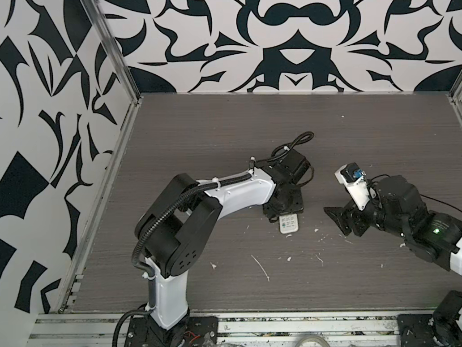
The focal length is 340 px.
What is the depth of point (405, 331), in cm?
74.0
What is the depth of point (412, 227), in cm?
59.3
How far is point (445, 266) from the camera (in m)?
0.567
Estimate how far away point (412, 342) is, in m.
0.740
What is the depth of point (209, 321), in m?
0.766
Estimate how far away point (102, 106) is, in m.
1.062
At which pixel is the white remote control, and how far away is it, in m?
(288, 225), 0.897 m
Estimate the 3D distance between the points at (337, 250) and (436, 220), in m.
0.347
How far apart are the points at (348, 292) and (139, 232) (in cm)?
53.7
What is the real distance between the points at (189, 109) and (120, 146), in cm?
26.6
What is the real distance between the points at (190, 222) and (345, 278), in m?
0.512
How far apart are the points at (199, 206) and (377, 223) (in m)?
0.360
